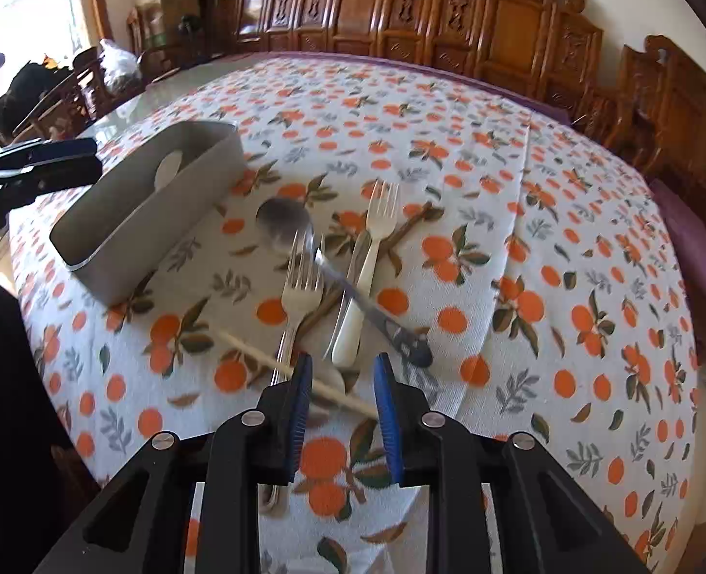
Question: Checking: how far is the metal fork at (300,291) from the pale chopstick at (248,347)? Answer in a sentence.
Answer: The distance from the metal fork at (300,291) to the pale chopstick at (248,347) is 2.1 inches.

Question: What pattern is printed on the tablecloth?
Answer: Orange fruits and leaves

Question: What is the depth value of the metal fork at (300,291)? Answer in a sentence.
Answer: From where the picture was taken, the metal fork at (300,291) is about 8.0 inches away.

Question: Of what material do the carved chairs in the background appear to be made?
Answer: They appear to be made of wood.

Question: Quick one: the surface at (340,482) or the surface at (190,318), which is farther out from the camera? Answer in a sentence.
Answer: Comparing how far the surface at (190,318) and the surface at (340,482) are from the camera, the farther is the surface at (190,318).

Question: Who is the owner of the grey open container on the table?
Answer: The photo does not show who owns the container, so this cannot be determined.

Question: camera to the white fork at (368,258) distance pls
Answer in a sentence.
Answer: The white fork at (368,258) lies at roughly 8.3 inches from the camera.

